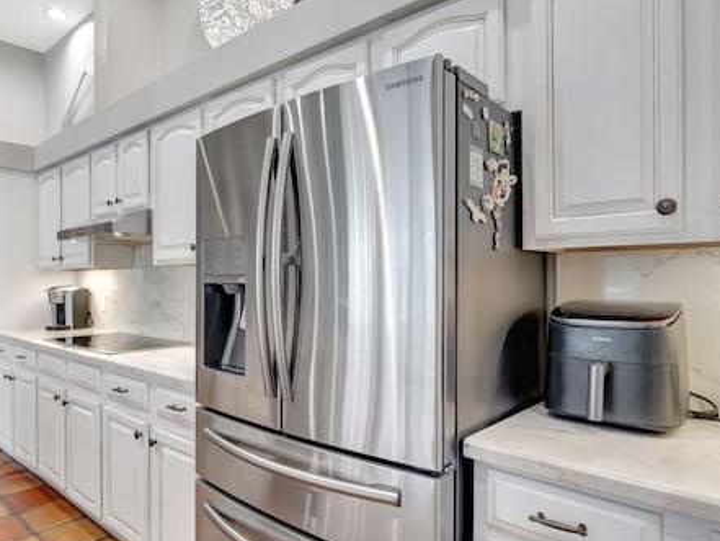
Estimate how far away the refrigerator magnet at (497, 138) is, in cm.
130.7
